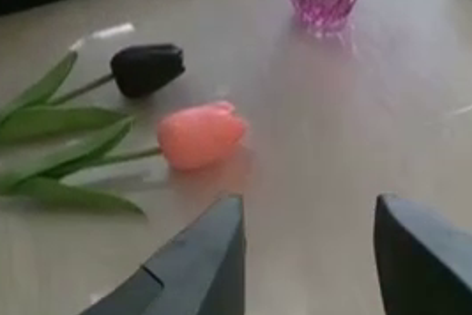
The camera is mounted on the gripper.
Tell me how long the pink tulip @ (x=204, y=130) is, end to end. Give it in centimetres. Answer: Roughly 4.8 centimetres.
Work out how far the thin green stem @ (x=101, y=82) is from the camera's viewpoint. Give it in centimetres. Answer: Roughly 35.9 centimetres.
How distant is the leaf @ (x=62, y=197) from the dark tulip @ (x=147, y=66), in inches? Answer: Roughly 3.7 inches.
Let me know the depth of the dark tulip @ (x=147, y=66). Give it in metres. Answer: Roughly 0.349 metres.
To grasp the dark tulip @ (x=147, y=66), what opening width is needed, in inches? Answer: Roughly 1.1 inches.
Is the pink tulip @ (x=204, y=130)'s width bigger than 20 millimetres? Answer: Yes.
